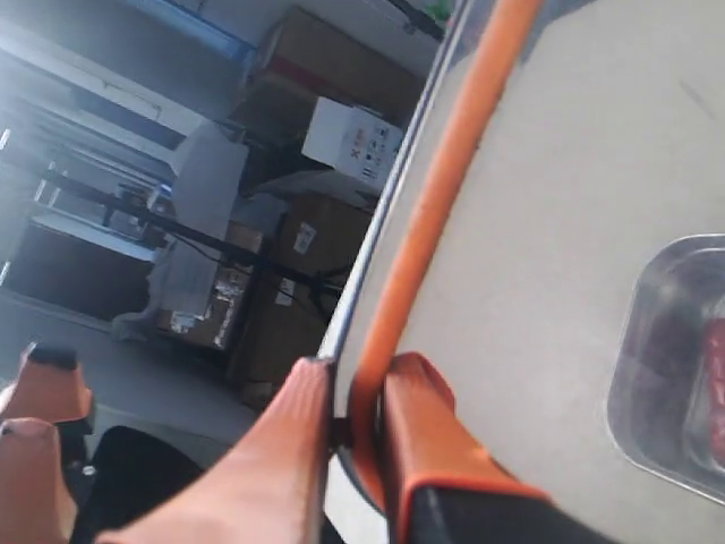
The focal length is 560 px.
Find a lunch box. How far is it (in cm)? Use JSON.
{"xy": [668, 330], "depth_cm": 37.4}
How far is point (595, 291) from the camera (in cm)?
49.1
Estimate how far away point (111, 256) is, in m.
2.659
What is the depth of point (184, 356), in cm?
221.9
